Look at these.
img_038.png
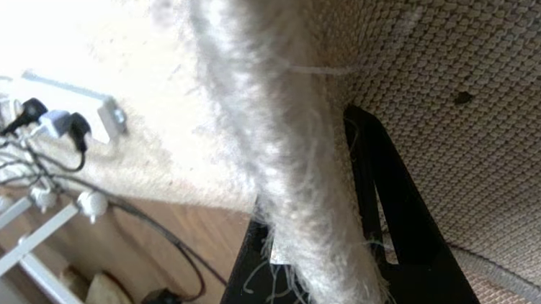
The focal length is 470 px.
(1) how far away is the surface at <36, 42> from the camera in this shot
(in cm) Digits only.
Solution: 60.9
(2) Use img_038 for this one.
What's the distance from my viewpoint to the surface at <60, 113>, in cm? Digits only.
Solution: 60.4
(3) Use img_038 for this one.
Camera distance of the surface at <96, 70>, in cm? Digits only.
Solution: 57.0
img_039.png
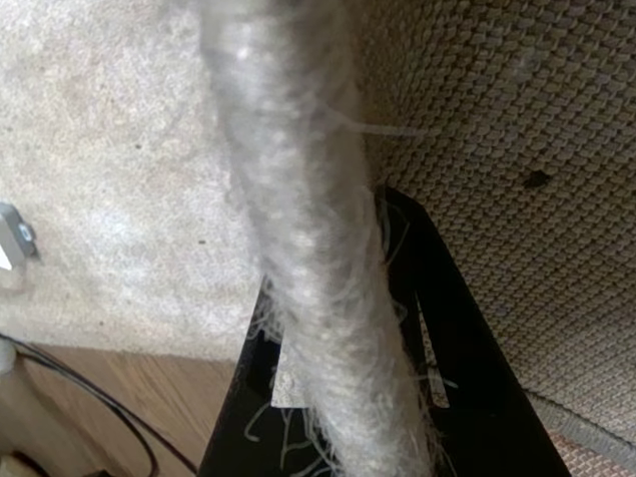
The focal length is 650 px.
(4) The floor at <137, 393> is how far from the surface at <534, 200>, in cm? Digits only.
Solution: 62.6
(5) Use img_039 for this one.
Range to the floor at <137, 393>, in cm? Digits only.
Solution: 72.0
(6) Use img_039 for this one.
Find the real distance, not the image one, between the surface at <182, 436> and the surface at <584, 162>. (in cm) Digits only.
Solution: 64.3
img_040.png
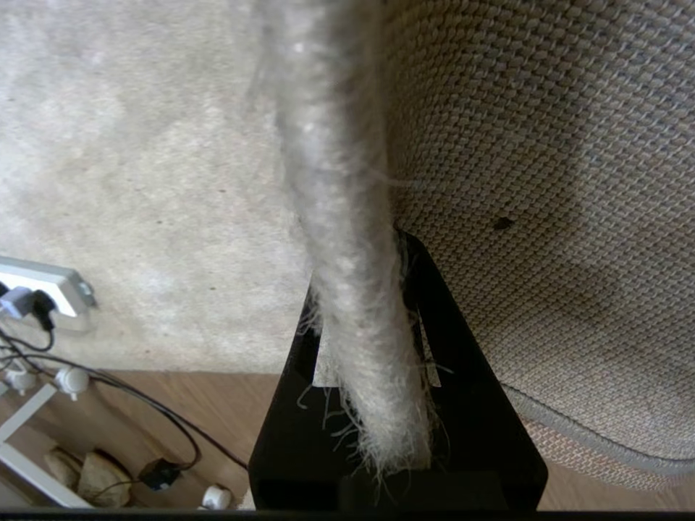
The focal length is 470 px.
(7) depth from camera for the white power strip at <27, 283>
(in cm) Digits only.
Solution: 56.4
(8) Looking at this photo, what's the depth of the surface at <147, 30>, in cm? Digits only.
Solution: 30.8
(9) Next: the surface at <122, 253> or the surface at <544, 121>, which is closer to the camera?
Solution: surface at <544, 121>
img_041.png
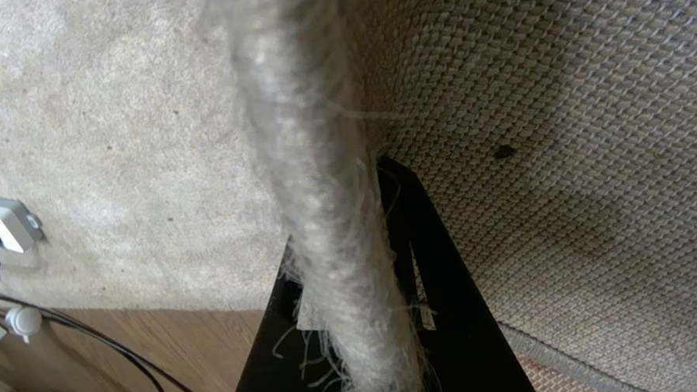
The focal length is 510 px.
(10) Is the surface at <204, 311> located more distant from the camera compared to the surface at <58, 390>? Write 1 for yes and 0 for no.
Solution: 0
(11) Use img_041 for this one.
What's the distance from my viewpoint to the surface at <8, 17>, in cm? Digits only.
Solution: 35.7
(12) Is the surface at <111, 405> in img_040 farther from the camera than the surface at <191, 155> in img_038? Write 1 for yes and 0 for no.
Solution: 1
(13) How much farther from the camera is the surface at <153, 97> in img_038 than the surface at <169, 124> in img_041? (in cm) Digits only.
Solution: 16.2
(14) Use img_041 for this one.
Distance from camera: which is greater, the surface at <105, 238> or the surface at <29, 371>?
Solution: surface at <29, 371>
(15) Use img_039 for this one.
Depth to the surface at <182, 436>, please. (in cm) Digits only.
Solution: 72.7
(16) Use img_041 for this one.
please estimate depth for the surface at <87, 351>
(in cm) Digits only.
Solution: 80.7
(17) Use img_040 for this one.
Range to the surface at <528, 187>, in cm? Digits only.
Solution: 17.0
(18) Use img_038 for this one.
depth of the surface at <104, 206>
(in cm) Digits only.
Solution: 84.7
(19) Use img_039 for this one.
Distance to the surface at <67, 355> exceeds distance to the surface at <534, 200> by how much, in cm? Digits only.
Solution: 57.1
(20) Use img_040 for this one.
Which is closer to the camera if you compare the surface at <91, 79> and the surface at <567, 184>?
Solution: surface at <567, 184>
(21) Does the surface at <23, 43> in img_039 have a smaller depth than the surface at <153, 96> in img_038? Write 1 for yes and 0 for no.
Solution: 1
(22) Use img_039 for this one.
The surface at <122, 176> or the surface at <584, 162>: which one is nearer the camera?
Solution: surface at <584, 162>
